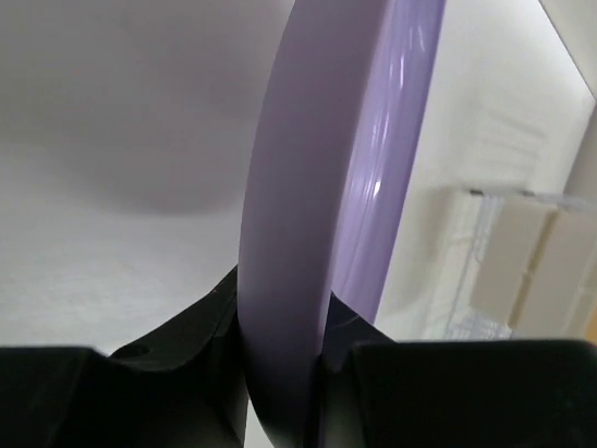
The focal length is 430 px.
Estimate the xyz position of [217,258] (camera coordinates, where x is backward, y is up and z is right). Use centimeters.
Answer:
(-23.8, -2.0, -4.5)

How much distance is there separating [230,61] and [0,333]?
153mm

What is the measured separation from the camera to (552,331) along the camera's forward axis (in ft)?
1.284

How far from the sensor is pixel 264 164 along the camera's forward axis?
0.076 meters

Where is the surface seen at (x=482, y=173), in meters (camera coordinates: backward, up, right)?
(-0.514, 0.060, 0.221)

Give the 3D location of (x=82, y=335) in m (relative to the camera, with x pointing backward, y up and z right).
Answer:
(-0.191, -0.051, -0.099)

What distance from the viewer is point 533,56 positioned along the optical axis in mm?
517

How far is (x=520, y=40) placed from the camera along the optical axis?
1.539ft

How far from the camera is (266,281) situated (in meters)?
0.077

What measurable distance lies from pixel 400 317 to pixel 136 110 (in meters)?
0.372

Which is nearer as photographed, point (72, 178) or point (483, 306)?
point (72, 178)

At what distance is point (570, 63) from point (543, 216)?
1.274 ft

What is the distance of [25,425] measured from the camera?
3.0cm

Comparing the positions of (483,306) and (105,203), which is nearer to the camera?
(105,203)

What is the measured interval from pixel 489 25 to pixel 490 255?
0.729 ft

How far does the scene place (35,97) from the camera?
0.488 feet

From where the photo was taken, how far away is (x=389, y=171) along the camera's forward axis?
236 millimetres

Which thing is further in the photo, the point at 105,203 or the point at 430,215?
the point at 430,215

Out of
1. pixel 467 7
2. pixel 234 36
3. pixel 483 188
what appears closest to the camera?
pixel 234 36

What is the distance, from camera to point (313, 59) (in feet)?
0.239

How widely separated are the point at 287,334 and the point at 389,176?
175 millimetres

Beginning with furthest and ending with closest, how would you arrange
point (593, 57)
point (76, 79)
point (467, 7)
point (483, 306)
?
point (593, 57) → point (483, 306) → point (467, 7) → point (76, 79)

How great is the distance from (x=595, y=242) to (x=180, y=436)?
0.410m
